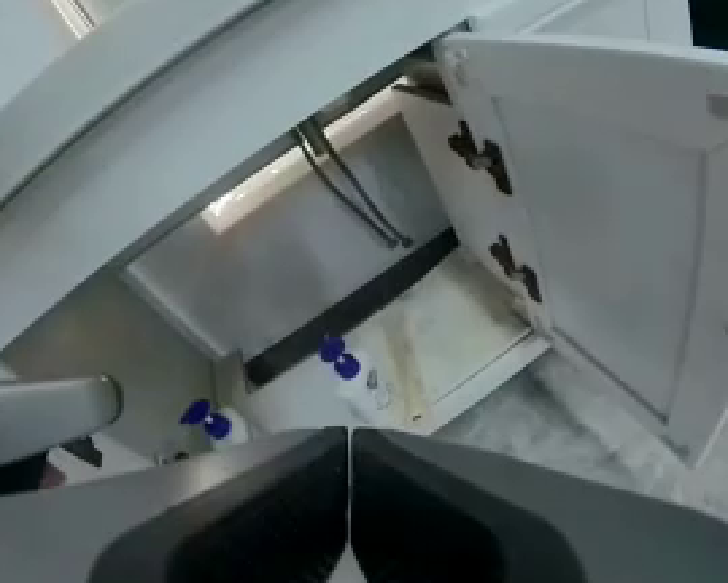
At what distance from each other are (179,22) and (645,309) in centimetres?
41.5

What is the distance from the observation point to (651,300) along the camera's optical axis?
29.3 cm

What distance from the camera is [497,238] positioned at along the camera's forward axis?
540mm

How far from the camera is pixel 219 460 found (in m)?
0.092

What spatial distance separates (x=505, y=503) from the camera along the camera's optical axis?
0.077 metres

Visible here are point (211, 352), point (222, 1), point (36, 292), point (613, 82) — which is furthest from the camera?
point (211, 352)

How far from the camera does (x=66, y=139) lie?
0.230 metres

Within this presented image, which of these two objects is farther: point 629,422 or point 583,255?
point 629,422

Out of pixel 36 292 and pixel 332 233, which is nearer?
pixel 36 292

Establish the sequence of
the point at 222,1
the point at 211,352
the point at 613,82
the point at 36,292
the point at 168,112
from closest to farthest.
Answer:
1. the point at 613,82
2. the point at 222,1
3. the point at 168,112
4. the point at 36,292
5. the point at 211,352

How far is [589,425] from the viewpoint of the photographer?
26.47 inches

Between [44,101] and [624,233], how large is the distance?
1.376 feet

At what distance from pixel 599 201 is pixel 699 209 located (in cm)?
8.7

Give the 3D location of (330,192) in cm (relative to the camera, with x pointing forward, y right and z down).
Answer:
(85.0, -7.2, -20.9)

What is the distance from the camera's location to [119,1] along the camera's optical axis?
0.601m

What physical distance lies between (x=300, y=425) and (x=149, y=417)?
0.243m

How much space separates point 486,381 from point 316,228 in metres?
0.487

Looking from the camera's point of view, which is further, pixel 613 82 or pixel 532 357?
pixel 532 357

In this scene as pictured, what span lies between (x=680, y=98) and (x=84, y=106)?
35.4 cm

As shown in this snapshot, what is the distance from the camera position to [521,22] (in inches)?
11.87

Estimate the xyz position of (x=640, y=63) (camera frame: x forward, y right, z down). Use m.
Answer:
(0.164, 0.143, -0.111)

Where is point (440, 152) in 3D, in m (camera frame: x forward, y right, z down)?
(0.537, 0.108, -0.190)

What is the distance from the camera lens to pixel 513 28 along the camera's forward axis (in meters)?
0.302
